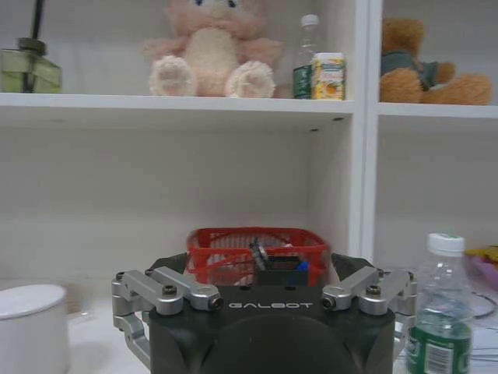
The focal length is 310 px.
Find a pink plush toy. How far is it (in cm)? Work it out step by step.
Position in the image: (219, 56)
Edges: (145, 48), (282, 48)
Apparent size = 282 − 145 = 137 px
Physical size ≈ 24.1 cm
Distance from the camera = focal length × physical size / apparent size = 310 × 24.1 / 137 = 54.5 cm
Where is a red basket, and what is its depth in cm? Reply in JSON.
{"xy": [222, 260], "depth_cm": 49.8}
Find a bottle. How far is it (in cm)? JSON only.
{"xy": [438, 348], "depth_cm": 30.2}
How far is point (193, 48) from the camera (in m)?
0.53
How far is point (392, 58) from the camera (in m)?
0.57
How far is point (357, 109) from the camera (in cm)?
44.1
